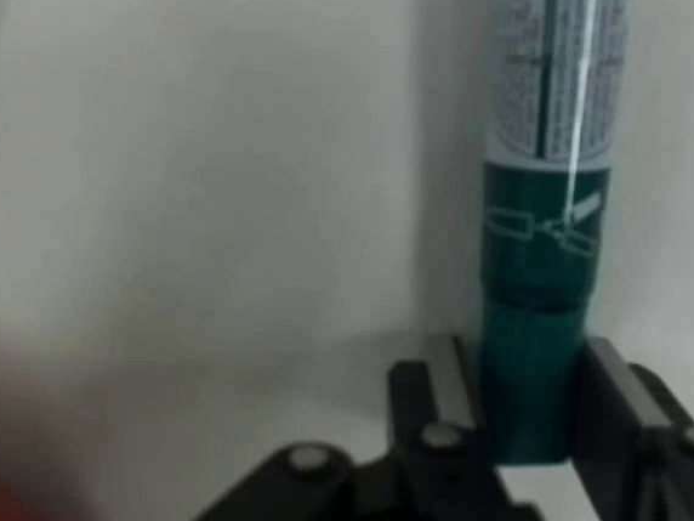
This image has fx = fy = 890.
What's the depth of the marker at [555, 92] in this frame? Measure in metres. It's about 0.134 m away.
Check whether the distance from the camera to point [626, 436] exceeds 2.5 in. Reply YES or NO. YES.
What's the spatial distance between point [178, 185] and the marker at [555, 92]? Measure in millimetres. That's roughly 66 mm.
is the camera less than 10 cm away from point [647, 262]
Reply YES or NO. NO.
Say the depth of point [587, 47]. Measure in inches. Roughly 5.2 in from the viewpoint.
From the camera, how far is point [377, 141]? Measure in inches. The camera is 6.1 in from point [377, 141].
